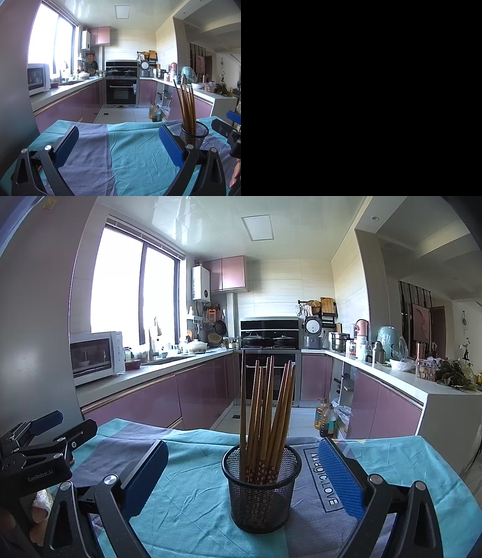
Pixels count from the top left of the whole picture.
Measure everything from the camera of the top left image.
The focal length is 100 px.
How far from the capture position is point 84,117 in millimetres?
1188

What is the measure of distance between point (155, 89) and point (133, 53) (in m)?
1.232

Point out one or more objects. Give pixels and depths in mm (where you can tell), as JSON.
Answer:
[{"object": "oven", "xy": [121, 92], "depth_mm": 2386}, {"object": "cup", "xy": [194, 135]}]

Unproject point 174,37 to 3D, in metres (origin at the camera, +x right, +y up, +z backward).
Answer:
(1.062, 1.169, -1.465)

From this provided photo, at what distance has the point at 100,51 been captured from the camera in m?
2.540

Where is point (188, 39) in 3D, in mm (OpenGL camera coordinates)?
(2270, 1941, -2296)

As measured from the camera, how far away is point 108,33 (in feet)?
7.324

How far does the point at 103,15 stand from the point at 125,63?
1397mm

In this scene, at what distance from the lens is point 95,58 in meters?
2.615

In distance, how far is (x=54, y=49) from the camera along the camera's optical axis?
1287 millimetres

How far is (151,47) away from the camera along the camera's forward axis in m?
2.553

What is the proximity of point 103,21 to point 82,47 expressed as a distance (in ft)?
2.802

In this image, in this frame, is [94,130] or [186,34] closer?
[94,130]

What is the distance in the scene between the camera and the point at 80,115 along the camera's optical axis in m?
1.056

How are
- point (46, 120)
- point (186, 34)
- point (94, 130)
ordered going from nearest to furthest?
point (94, 130) → point (46, 120) → point (186, 34)

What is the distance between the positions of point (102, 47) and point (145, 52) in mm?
1209

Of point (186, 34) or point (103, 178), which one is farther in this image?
point (186, 34)

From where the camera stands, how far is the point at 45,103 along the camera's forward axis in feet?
1.594
